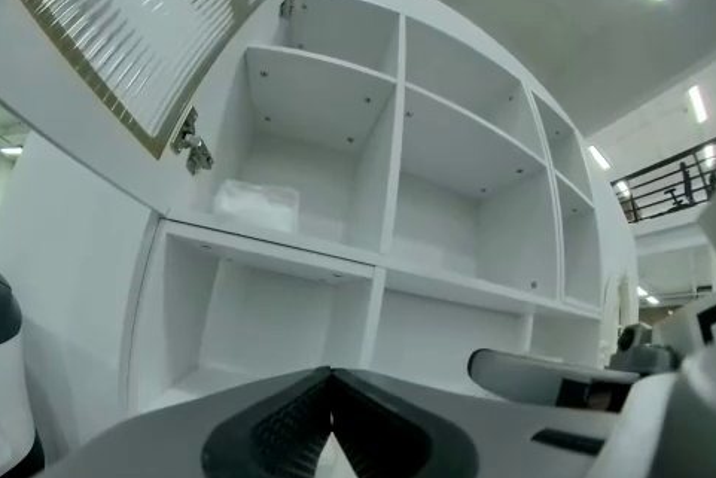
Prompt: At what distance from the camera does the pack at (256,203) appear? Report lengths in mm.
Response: 265 mm

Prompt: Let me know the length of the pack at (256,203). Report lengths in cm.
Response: 10.6 cm

